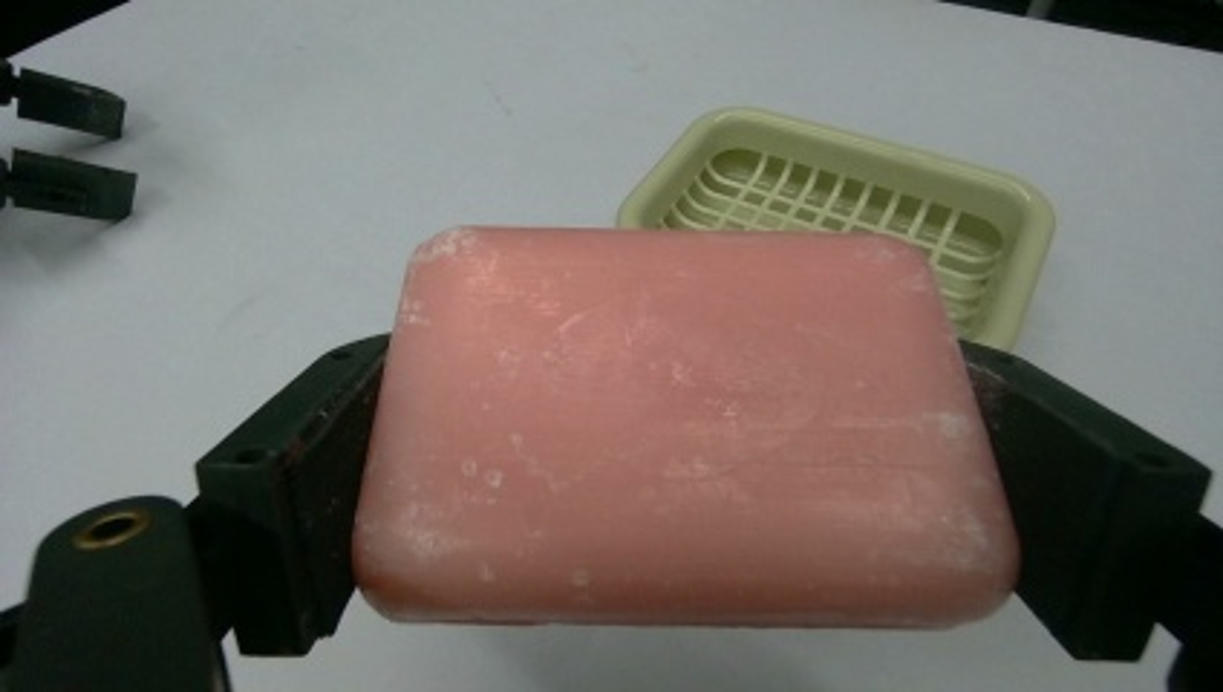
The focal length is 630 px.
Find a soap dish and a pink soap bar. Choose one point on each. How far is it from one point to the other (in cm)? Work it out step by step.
Soap dish: pixel (762, 171), depth ≈ 23.5 cm
Pink soap bar: pixel (682, 445), depth ≈ 7.1 cm
Gap across the image ≈ 9.1 cm
Depth gap = 23.5 - 7.1 = 16.4 cm
Distance = sqrt(gap across the image^2 + depth gap^2) = sqrt(9.1^2 + 16.4^2) = 18.8 cm
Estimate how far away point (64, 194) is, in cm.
26.2
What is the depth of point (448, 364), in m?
0.077
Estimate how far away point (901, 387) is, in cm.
7.5
